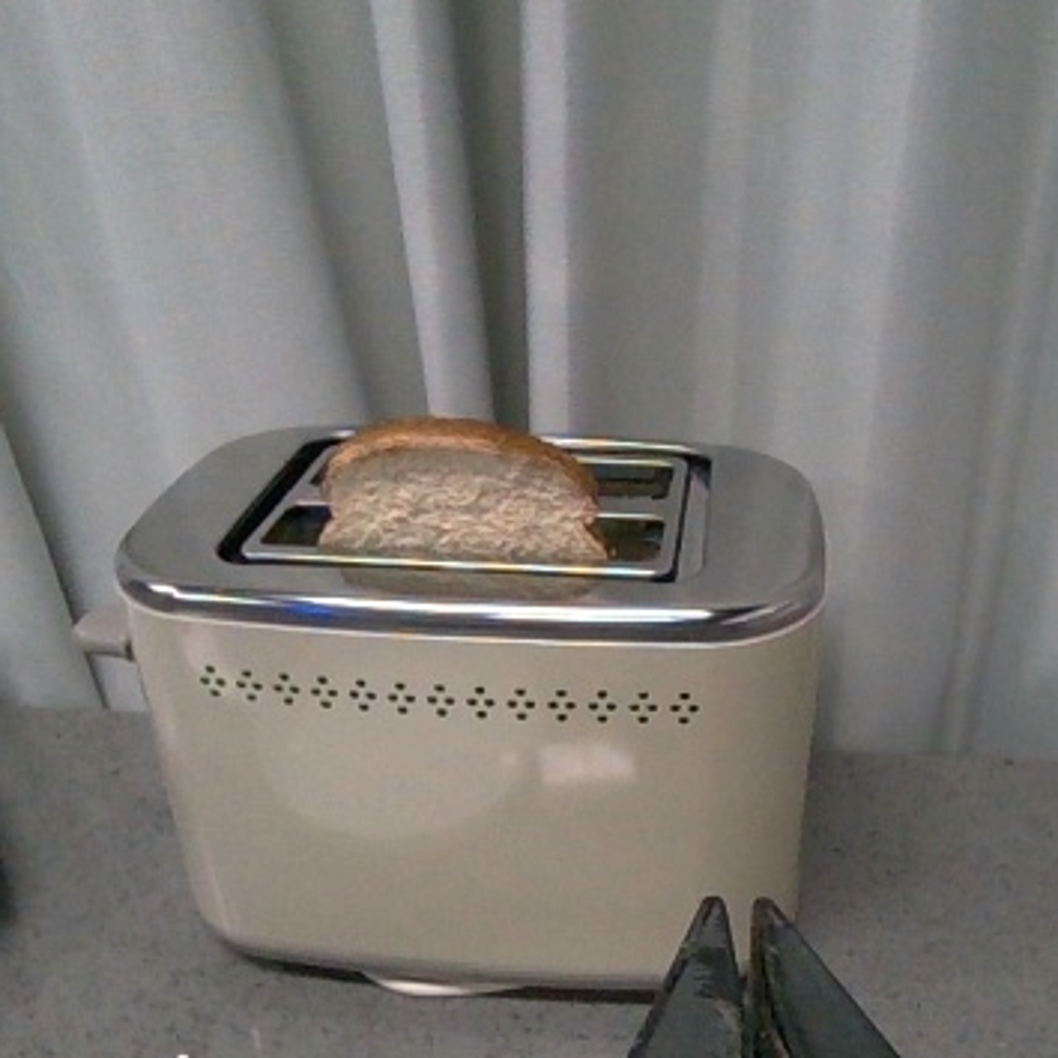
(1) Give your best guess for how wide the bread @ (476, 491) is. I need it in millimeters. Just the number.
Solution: 46
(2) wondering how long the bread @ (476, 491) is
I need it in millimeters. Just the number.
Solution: 91
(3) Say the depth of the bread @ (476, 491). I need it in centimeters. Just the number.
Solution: 39.0
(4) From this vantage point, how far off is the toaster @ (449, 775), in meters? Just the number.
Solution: 0.410
